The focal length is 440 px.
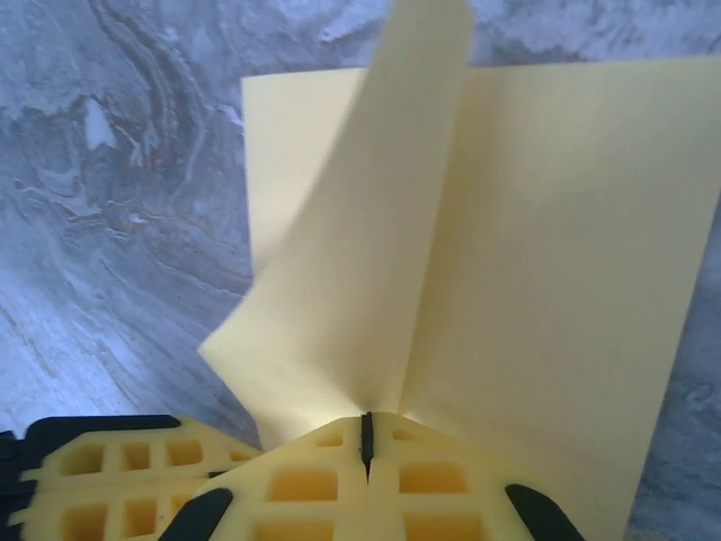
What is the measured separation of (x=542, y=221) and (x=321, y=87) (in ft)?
0.18

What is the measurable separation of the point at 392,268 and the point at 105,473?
92 millimetres

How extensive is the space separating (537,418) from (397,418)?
0.089 feet

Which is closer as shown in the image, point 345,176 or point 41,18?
point 345,176

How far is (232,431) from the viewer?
15.0cm

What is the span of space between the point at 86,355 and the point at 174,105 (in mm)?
148

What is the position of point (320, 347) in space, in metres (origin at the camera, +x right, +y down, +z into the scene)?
(-0.010, 0.019, 0.109)

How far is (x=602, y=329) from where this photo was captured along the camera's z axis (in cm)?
7.4

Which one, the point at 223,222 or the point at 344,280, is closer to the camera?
the point at 344,280

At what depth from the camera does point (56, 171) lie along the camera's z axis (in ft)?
0.62

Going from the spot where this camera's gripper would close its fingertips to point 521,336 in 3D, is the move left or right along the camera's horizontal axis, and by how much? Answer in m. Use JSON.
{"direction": "right", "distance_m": 0.029}

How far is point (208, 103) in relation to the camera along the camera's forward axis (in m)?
0.12

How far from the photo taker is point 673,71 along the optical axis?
0.201 ft

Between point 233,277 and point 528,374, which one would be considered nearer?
point 528,374

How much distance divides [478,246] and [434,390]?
34mm

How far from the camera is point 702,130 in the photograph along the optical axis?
2.39 inches

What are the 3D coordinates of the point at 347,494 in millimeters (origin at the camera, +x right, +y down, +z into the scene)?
(-2, 31, 62)

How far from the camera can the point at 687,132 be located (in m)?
0.06

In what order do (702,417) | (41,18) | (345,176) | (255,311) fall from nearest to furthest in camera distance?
(702,417), (345,176), (255,311), (41,18)

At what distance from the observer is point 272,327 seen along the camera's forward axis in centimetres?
11.7

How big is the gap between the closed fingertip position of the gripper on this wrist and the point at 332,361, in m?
0.02

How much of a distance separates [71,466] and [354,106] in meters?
0.12

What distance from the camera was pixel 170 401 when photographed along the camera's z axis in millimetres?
172

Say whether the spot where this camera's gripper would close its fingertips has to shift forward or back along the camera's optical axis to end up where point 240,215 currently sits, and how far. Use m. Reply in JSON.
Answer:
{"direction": "forward", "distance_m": 0.029}

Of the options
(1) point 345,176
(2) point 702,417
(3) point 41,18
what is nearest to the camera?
(2) point 702,417

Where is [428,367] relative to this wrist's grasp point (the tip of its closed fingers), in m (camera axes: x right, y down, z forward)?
(0.014, -0.014, 0.003)

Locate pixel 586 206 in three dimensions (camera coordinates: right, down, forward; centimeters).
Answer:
(3.7, -1.0, 7.1)
